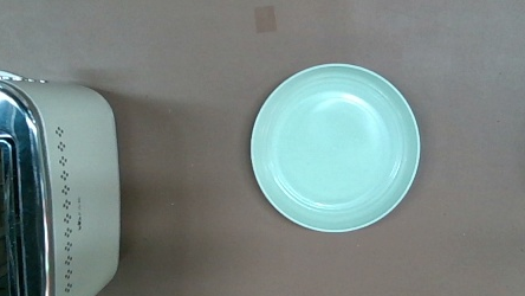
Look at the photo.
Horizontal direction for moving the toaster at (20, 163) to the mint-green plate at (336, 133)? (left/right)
right

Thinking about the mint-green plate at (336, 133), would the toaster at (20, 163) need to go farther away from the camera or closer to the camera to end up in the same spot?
farther

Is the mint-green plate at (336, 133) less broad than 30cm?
Yes

